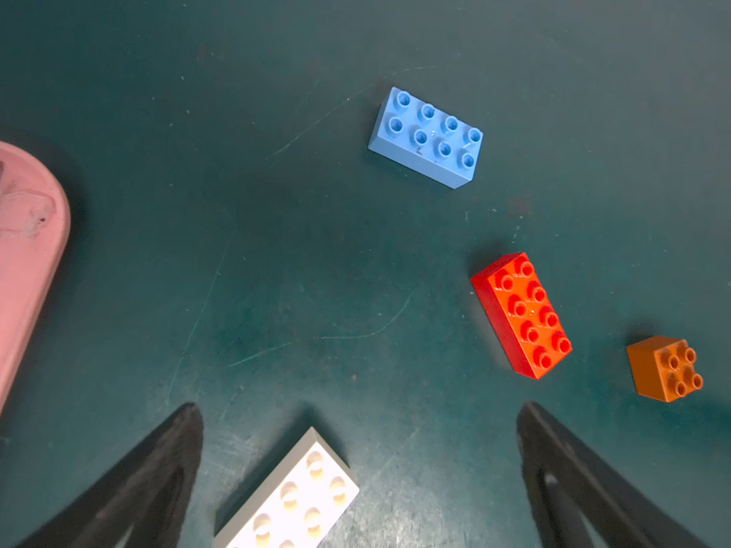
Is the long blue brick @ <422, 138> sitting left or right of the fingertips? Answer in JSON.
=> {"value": "right"}
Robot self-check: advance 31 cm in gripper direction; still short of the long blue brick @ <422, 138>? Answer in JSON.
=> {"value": false}
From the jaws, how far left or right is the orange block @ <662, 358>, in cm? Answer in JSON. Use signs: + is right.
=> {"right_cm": 19.9}
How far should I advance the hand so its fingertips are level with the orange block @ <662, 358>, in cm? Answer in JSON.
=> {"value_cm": 10.2}
